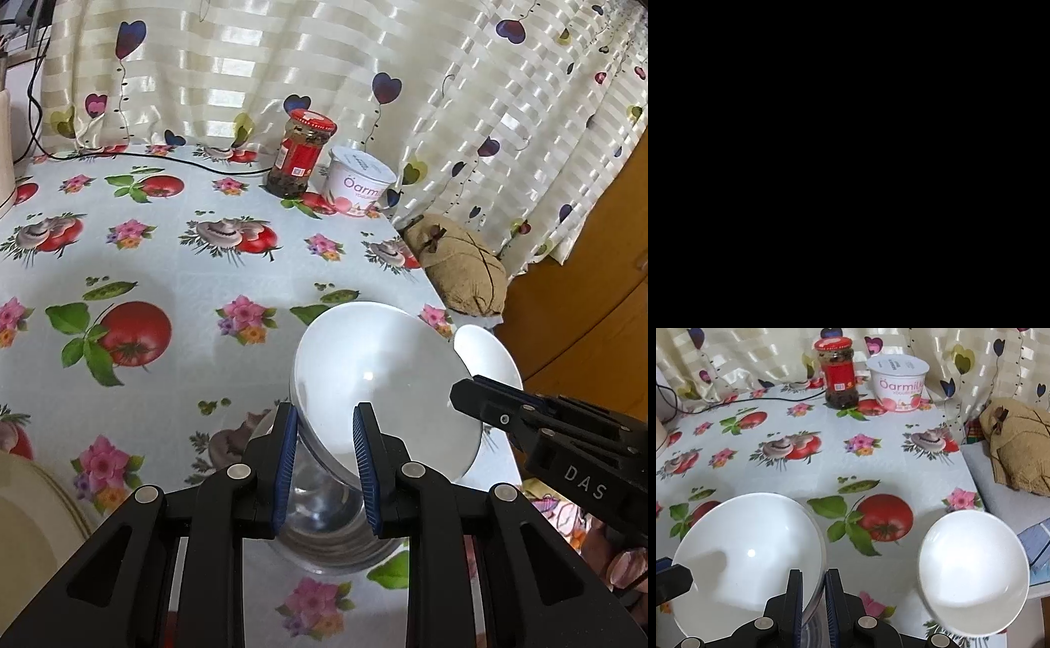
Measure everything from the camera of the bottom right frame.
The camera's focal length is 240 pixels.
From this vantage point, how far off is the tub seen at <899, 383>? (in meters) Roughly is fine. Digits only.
0.37
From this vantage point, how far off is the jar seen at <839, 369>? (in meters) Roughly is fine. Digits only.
0.38
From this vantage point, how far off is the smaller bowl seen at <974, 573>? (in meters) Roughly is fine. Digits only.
0.21
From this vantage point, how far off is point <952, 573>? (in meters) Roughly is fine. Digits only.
0.21
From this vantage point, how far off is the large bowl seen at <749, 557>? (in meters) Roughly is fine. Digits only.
0.16
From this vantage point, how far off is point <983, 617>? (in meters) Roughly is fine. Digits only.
0.16
